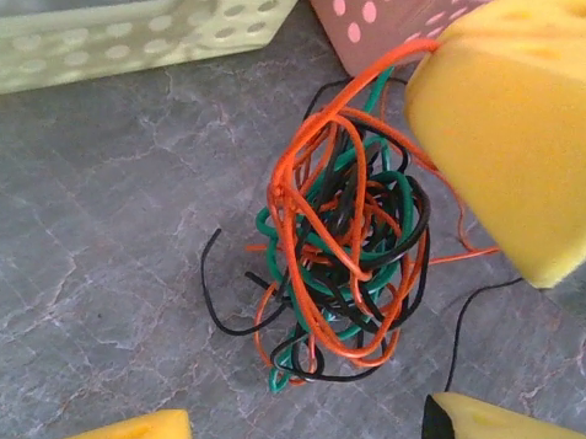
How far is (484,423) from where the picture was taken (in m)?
0.072

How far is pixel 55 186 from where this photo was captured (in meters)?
0.186

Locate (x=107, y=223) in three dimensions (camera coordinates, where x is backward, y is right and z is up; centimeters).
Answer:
(-18.9, -7.2, -0.2)

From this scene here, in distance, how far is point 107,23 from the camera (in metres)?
0.156

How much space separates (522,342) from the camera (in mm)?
252

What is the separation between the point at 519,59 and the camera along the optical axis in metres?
0.066

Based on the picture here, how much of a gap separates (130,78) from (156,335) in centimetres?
10.8

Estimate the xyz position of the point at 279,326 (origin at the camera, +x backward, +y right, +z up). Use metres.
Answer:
(-0.204, -0.006, -0.046)

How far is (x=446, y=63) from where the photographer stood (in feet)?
0.236

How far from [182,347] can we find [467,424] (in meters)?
0.138

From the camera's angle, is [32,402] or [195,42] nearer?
[32,402]

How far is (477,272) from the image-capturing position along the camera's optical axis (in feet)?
0.826

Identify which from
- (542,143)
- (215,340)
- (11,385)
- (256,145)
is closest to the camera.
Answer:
(542,143)

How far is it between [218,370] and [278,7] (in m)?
0.145

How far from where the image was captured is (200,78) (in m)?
0.220

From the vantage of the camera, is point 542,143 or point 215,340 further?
point 215,340

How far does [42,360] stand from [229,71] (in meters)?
0.144

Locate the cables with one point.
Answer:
(337, 263)
